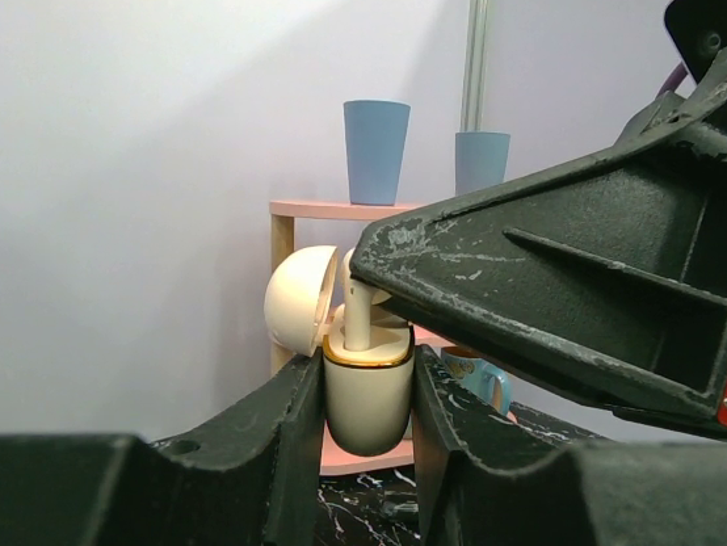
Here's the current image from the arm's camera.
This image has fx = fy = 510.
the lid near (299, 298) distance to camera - 12.2 centimeters.
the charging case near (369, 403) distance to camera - 11.5 centimeters.
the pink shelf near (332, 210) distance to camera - 61.3 centimeters.
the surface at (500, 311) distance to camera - 11.1 centimeters.
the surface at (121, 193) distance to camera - 67.0 centimeters.
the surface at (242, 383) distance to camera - 84.0 centimeters.
